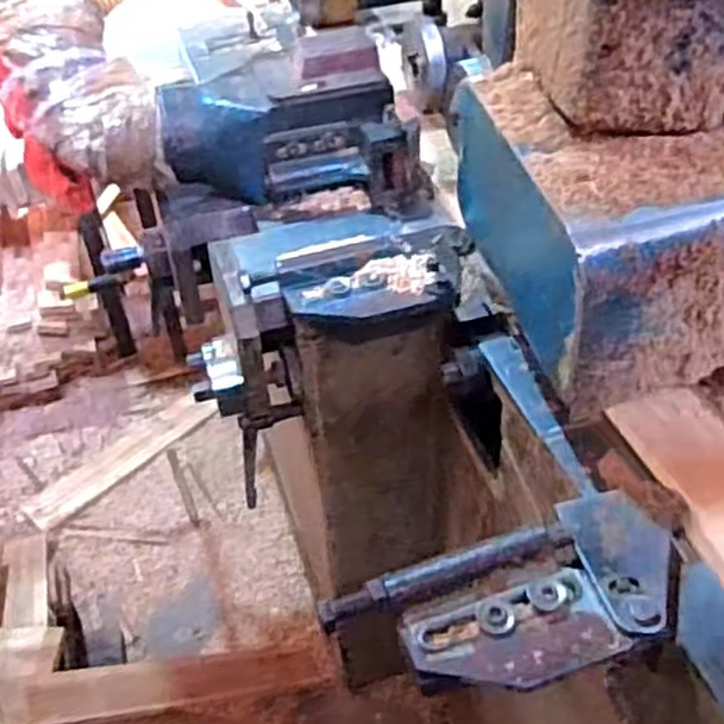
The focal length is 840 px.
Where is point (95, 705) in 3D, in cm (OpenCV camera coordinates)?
(-40.5, 52.1, 123.5)

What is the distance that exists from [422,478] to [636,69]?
633 mm

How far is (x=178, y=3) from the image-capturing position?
225.3cm

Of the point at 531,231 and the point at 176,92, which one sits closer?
the point at 531,231

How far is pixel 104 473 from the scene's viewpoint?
1917 millimetres

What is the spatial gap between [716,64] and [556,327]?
0.746 ft

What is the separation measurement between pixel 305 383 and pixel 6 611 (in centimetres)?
72.6

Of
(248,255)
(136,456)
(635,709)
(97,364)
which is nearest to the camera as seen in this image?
(635,709)

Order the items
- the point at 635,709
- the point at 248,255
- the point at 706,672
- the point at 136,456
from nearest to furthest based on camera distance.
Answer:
the point at 706,672 → the point at 635,709 → the point at 248,255 → the point at 136,456

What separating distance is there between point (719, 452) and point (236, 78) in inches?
29.03

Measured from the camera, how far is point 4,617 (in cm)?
131.8

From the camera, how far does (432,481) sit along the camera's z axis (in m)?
1.14

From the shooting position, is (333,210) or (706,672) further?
(333,210)

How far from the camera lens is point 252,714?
1422 mm

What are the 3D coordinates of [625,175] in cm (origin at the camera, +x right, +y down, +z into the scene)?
(19.6, -13.8, 63.9)

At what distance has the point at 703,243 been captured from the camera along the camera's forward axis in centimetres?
61.5

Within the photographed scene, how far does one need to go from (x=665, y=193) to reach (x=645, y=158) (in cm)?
4.4

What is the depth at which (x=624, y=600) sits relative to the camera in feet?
1.93

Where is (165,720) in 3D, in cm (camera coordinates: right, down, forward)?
(-32.0, 58.2, 132.2)

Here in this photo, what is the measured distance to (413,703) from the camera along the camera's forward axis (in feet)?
4.83

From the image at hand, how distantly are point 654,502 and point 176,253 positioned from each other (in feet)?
2.29

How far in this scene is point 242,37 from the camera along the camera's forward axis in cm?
158.6

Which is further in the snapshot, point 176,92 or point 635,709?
point 176,92
